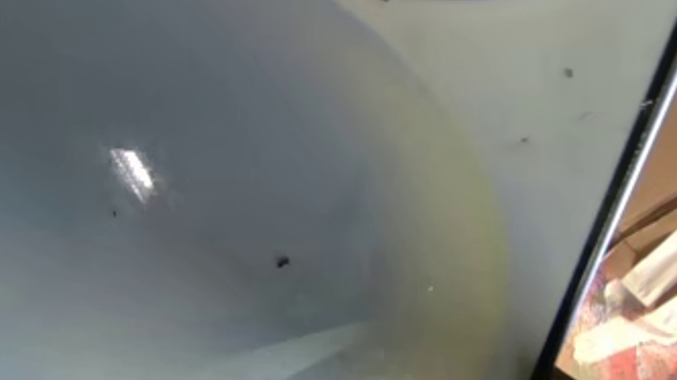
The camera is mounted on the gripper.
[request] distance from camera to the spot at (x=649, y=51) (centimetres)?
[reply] The camera is 6.6 centimetres from the spot at (x=649, y=51).
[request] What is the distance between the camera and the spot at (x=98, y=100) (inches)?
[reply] The spot at (x=98, y=100) sits about 2.5 inches away.
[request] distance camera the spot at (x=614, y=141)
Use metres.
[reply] 0.071 metres.
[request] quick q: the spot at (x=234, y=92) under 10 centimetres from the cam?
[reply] Yes.
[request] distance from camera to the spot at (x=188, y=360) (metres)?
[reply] I'd say 0.085 metres.
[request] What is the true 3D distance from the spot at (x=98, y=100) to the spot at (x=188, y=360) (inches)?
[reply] I get 1.5 inches.
